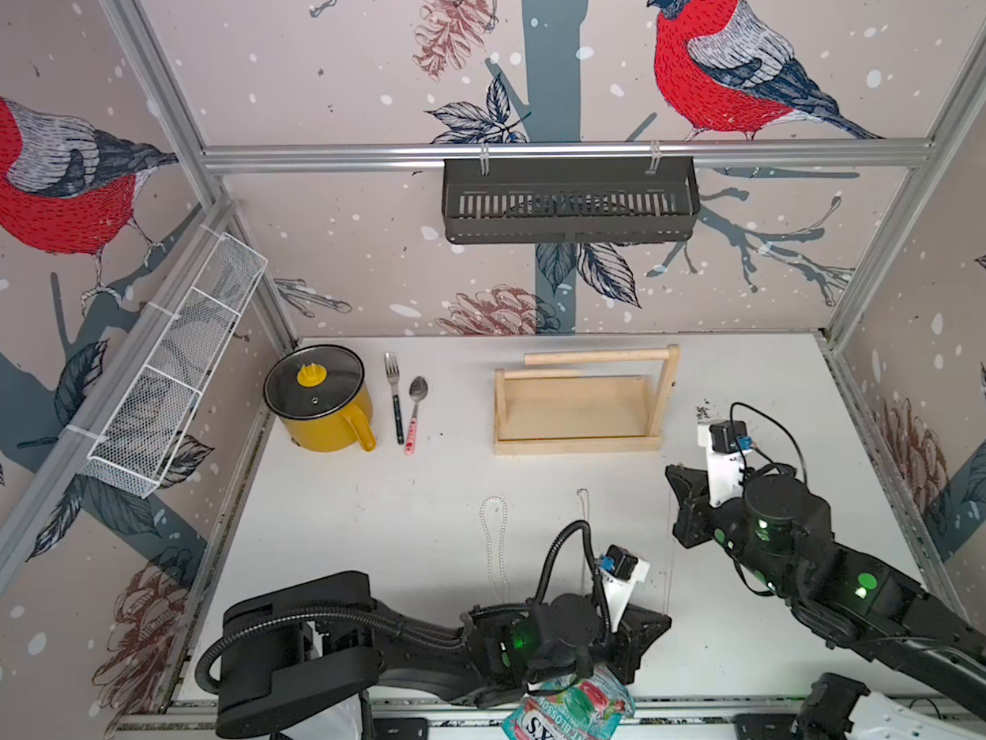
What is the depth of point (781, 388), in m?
1.142
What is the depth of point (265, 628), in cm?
42.0
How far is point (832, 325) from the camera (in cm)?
124.3
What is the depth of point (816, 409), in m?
1.112
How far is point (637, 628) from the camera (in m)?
0.671
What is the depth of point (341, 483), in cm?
100.5
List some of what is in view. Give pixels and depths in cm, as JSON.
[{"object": "white wire mesh shelf", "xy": [133, 454], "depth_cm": 73.3}, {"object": "fork with green handle", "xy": [390, 360], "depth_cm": 117.8}, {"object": "yellow pot with glass lid", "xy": [323, 397], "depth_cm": 97.6}, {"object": "spoon with pink handle", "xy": [419, 387], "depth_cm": 113.0}]
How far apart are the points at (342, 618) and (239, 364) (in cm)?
78.0
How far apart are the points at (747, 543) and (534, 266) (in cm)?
72.2
